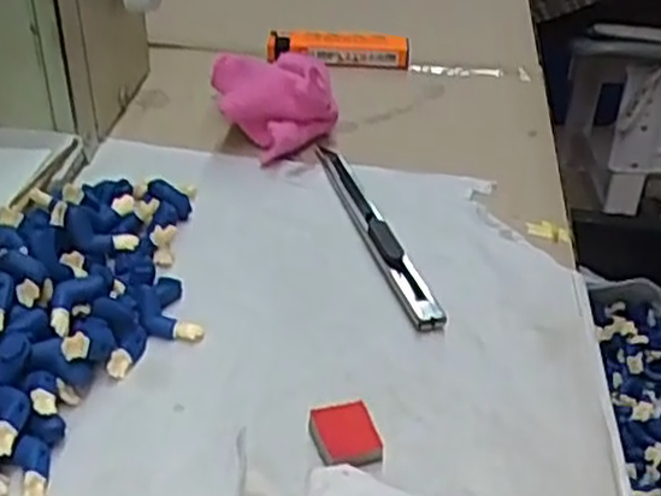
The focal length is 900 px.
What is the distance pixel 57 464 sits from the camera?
0.277 m

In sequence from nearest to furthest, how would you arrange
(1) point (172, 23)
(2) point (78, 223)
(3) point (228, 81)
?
1. (2) point (78, 223)
2. (3) point (228, 81)
3. (1) point (172, 23)

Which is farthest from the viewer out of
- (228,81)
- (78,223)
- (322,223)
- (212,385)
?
(228,81)

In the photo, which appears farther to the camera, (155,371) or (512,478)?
(155,371)

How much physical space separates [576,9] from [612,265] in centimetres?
56.1

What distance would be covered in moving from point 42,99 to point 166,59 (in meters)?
0.122

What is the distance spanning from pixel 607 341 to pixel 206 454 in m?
0.446

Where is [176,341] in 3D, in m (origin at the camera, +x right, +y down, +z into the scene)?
(-0.055, 0.033, 0.321)

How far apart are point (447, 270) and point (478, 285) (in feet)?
0.044

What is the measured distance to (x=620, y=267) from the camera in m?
0.659

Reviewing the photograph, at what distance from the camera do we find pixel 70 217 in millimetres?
344

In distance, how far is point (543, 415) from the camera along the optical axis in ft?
0.968

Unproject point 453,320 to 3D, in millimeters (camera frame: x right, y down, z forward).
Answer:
(45, 27, 329)

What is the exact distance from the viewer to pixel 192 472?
275mm

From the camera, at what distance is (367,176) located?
407 millimetres

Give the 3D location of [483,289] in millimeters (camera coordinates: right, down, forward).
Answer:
(58, 16, 345)

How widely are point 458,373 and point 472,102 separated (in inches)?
8.52

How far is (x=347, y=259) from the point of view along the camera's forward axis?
1.192 feet

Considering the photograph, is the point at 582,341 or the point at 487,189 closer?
the point at 582,341

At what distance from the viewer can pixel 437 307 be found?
332mm

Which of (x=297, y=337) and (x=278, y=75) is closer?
(x=297, y=337)

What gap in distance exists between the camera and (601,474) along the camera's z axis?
0.901 ft

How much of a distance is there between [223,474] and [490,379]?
0.096 metres
